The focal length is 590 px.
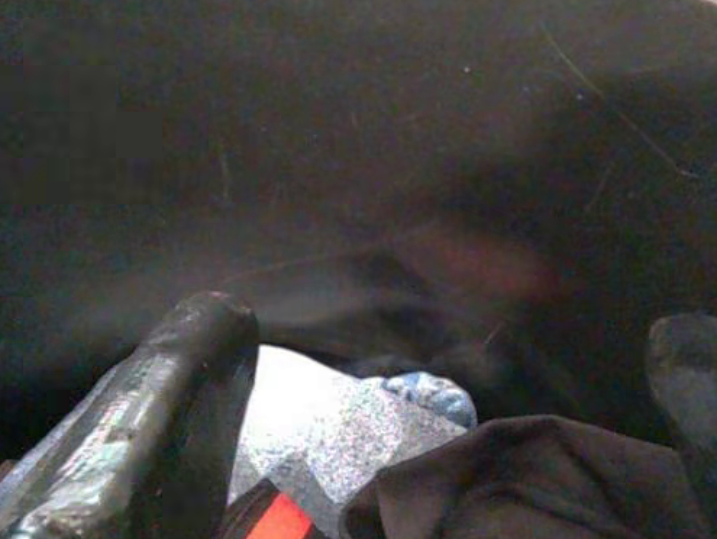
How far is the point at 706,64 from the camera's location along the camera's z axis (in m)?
0.112

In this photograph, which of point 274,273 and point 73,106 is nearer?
point 73,106

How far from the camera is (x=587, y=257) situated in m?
0.155

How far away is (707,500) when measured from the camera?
7.9 centimetres

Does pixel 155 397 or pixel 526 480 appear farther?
pixel 526 480

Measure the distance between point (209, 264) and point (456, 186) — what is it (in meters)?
0.093

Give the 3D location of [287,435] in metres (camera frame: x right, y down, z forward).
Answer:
(-0.025, 0.059, 0.213)

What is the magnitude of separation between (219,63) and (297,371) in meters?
0.117

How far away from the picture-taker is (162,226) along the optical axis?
19.6cm

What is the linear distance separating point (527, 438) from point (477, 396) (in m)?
0.042

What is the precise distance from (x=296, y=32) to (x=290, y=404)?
0.131 metres

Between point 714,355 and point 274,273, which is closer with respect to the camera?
point 714,355

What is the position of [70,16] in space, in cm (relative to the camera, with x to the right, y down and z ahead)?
(-6.7, -5.9, 14.4)

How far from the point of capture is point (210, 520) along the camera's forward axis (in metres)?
0.078

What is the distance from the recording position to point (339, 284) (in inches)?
8.13

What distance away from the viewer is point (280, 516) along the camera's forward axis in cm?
19.2

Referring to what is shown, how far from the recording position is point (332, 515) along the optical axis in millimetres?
195

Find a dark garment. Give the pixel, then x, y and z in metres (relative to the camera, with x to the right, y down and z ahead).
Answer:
(539, 520), at (0.051, 0.070, 0.161)
